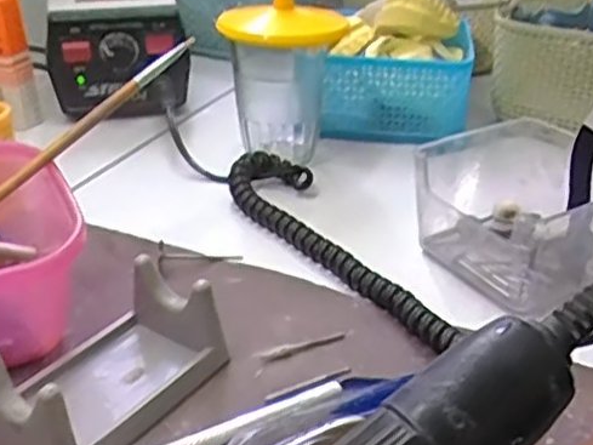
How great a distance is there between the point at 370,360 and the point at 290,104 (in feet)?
0.721

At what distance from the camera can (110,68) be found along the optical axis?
58.8 cm

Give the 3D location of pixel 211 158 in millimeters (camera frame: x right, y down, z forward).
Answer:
(-62, -47, 578)

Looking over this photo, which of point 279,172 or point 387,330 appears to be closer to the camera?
point 387,330

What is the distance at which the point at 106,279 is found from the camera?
420 millimetres

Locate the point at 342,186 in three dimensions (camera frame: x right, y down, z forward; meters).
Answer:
(0.030, -0.024, 0.520)

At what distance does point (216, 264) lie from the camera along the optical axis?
1.411 ft

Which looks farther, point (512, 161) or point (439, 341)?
point (512, 161)

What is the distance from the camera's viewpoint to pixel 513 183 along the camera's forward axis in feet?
1.553

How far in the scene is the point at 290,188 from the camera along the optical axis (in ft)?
1.680

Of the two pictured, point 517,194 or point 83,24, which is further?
point 83,24

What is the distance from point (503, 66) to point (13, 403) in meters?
0.423

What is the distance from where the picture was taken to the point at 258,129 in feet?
1.697

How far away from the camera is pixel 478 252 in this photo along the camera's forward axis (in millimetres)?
431

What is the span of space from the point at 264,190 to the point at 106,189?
0.384 ft

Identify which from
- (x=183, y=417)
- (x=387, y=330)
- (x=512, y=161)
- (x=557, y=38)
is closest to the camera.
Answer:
(x=183, y=417)

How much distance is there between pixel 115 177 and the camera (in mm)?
559

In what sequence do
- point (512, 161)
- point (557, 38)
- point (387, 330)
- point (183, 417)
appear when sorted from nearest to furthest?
point (183, 417)
point (387, 330)
point (512, 161)
point (557, 38)

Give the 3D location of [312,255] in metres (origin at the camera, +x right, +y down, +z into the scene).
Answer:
(0.009, 0.018, 0.438)

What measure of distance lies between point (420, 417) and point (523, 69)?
45.0 centimetres

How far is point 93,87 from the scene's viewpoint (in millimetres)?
593

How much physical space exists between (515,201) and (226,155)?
0.668 ft

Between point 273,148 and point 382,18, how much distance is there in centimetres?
16.0
